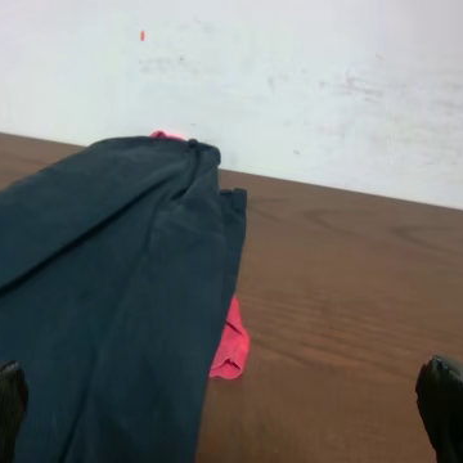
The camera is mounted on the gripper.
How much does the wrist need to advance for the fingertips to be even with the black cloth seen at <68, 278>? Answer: About 19.7cm.
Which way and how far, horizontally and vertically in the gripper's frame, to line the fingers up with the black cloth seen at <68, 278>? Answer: 11.8cm left and 9.8cm down.
